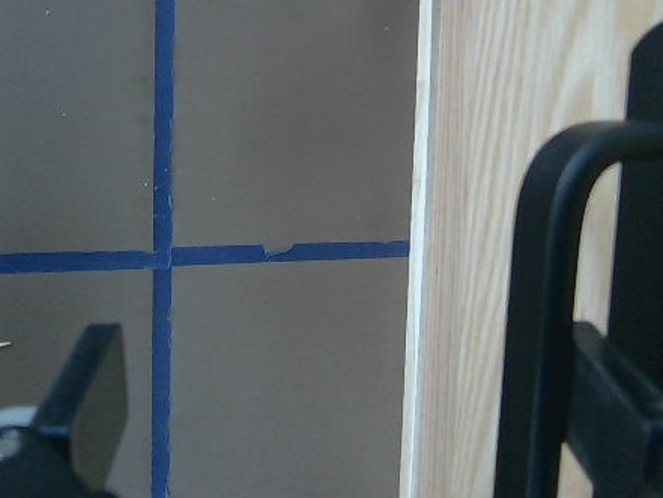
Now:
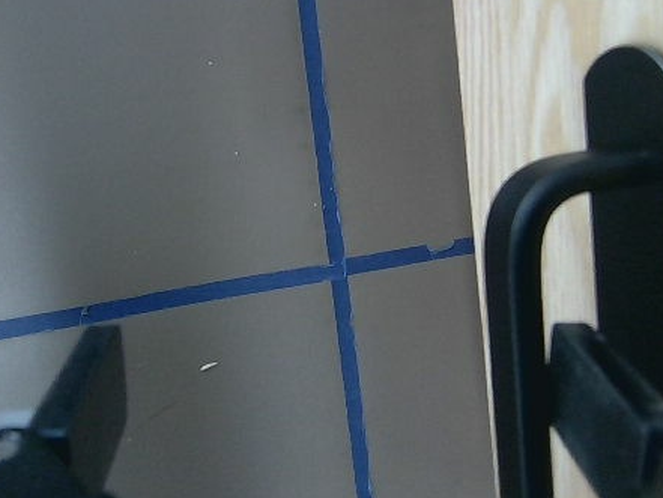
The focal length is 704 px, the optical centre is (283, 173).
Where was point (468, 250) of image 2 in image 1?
[305, 256]
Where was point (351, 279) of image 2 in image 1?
[175, 270]
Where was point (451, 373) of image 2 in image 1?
[272, 385]
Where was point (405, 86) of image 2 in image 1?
[261, 73]
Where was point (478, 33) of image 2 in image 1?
moved
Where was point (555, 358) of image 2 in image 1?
on the gripper
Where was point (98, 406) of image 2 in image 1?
on the gripper
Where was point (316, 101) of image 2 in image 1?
[162, 73]
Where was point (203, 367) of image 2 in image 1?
out of view
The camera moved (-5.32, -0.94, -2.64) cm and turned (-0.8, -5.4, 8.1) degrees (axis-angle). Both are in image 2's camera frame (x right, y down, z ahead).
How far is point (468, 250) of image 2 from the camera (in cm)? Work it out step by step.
In image 1: (305, 256)
Lens distortion: small
Without the rotation = (305, 256) rotated by (0.8, 5.4, -8.1) degrees = (382, 238)
Disparity in x = 382 − 468 = -86 px
Pixels from centre = 382 − 283 = 99 px
Depth = (focal length × move right − pixels from centre × move ahead) / disparity = (704 × (-5.32) − 99 × (-2.64)) / (-86) = (-3745.28 − (-261.36)) / (-86) = -3483.92 / (-86) = 40.5 cm
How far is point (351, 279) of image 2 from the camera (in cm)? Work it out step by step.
In image 1: (175, 270)
Lens distortion: small
Without the rotation = (175, 270) rotated by (0.8, 5.4, -8.1) degrees = (256, 269)
Disparity in x = 256 − 351 = -95 px
Pixels from centre = 256 − 283 = -27 px
Depth = (focal length × move right − pixels from centre × move ahead) / disparity = (704 × (-5.32) − (-27) × (-2.64)) / (-95) = (-3745.28 − 71.28) / (-95) = -3816.56 / (-95) = 40.2 cm
